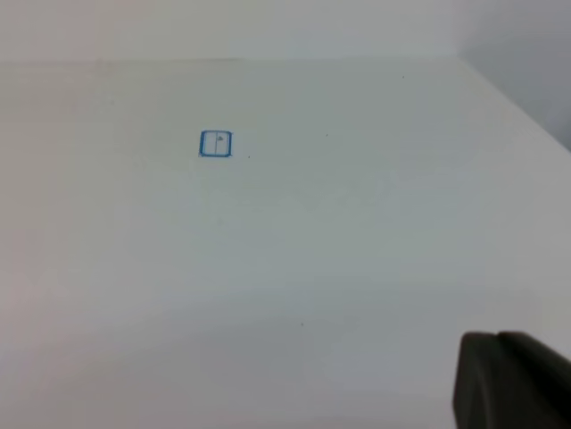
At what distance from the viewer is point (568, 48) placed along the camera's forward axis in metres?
0.564

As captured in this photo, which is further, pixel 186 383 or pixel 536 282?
pixel 536 282

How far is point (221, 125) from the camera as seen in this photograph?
422 mm

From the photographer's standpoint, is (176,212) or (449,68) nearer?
(176,212)

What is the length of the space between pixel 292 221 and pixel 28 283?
15.2 centimetres

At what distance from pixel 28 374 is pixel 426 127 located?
0.345 m

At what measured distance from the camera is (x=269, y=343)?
0.867ft

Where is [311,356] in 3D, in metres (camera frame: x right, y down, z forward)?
(0.017, 0.060, 0.261)

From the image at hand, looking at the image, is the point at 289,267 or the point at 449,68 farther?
the point at 449,68

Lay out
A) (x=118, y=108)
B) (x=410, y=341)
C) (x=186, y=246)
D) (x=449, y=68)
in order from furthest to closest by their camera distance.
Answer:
(x=449, y=68)
(x=118, y=108)
(x=186, y=246)
(x=410, y=341)

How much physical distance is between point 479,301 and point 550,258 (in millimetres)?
67

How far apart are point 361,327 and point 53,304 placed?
0.155 m

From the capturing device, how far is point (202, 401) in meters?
0.237

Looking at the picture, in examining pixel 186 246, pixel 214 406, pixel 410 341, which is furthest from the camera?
pixel 186 246

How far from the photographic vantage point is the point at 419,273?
31.2cm

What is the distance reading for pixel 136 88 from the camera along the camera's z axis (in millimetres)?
460

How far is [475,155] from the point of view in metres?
0.419

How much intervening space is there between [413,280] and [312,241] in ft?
0.204

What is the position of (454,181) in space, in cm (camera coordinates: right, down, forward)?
(12.8, -3.5, 38.9)

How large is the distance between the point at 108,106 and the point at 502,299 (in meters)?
0.319

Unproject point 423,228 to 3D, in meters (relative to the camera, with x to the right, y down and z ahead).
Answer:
(0.093, -0.001, 0.344)

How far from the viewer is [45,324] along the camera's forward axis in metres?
0.260

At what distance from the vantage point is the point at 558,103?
1.993 feet
